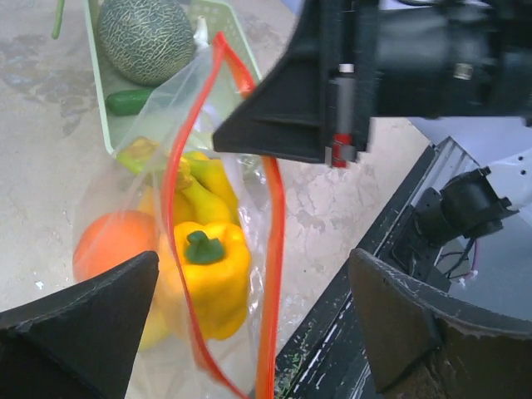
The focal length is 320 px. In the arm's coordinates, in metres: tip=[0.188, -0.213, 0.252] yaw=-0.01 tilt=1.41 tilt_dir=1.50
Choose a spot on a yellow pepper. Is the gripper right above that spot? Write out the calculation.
Yellow pepper: pixel (214, 257)
Going straight down, the gripper lands at: (216, 297)
Gap right in the image ≈ -0.005 m
Gap up in the image ≈ 0.022 m
Image right, in the arm's axes = (cos(yaw), sin(yaw)) = (cos(-0.01), sin(-0.01)) = (1.000, -0.010)
Image up, in the arm's axes = (-sin(yaw), cos(yaw)) = (0.010, 1.000)
Move = gap right · image right + gap up · image up = -0.005 · (1.000, -0.010) + 0.022 · (0.010, 1.000) = (-0.005, 0.022) m
New position = tip + move = (0.188, -0.213) + (-0.005, 0.022) = (0.183, -0.191) m
Distance to move = √((-0.005)² + 0.022²) = 0.023 m
Lined up (within 0.02 m)? 0.023 ≥ 0.02, so no
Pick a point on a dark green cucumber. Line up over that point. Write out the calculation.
Dark green cucumber: pixel (125, 103)
Going straight down, the gripper lands at: (216, 297)
Gap right in the image ≈ -0.114 m
Gap up in the image ≈ 0.274 m
Image right, in the arm's axes = (cos(yaw), sin(yaw)) = (cos(-0.01), sin(-0.01)) = (1.000, -0.010)
Image up, in the arm's axes = (-sin(yaw), cos(yaw)) = (0.010, 1.000)
Move = gap right · image right + gap up · image up = -0.114 · (1.000, -0.010) + 0.274 · (0.010, 1.000) = (-0.111, 0.275) m
New position = tip + move = (0.188, -0.213) + (-0.111, 0.275) = (0.077, 0.062) m
Distance to move = √((-0.111)² + 0.275²) = 0.297 m
Already lined up (within 0.02 m)? 0.297 ≥ 0.02, so no
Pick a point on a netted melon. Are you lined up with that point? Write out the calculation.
Netted melon: pixel (145, 35)
Going straight down, the gripper lands at: (216, 297)
Gap right in the image ≈ -0.103 m
Gap up in the image ≈ 0.319 m
Image right, in the arm's axes = (cos(yaw), sin(yaw)) = (cos(-0.01), sin(-0.01)) = (1.000, -0.010)
Image up, in the arm's axes = (-sin(yaw), cos(yaw)) = (0.010, 1.000)
Move = gap right · image right + gap up · image up = -0.103 · (1.000, -0.010) + 0.319 · (0.010, 1.000) = (-0.100, 0.320) m
New position = tip + move = (0.188, -0.213) + (-0.100, 0.320) = (0.088, 0.107) m
Distance to move = √((-0.100)² + 0.320²) = 0.335 m
Lined up (within 0.02 m)? 0.335 ≥ 0.02, so no
